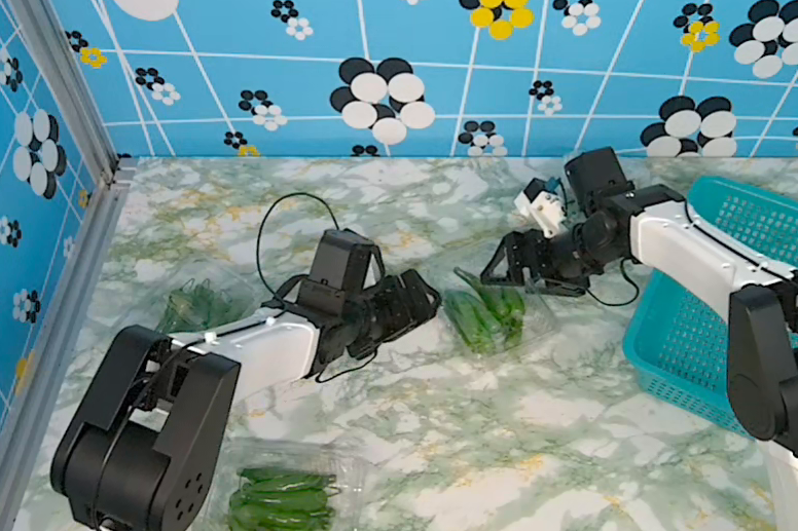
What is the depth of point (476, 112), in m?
1.21
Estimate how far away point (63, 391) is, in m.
0.98
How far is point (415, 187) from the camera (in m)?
1.20
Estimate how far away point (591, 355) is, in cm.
100.7
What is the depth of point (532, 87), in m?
1.17
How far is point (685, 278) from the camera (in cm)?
71.6
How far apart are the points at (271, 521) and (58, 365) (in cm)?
40.2
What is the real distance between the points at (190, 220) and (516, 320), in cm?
52.2
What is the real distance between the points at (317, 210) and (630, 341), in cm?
51.8
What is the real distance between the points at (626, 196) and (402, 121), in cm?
49.7
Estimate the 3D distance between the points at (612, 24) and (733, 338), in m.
0.60
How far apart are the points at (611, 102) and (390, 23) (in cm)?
36.8
